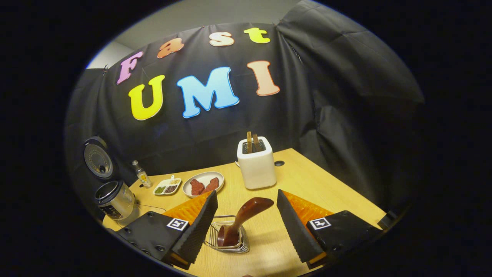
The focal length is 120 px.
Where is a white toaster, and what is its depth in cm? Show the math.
Pixel: (256, 164)
Edges: (239, 165), (273, 160)
Span in pixels = √((273 − 239)² + (165 − 160)²) = 34 px
True span ≈ 11.2 cm
Depth = focal length × true span ÷ span in pixels = 120 × 11.2 ÷ 34 = 39.5 cm
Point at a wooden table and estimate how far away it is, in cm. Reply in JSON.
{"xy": [326, 189], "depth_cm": 31.1}
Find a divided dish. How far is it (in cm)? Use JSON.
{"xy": [165, 187], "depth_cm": 49.0}
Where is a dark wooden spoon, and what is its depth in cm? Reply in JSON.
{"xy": [246, 215], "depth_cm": 13.2}
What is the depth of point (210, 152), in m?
0.744
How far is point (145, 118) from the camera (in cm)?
59.7
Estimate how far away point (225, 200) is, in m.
0.392
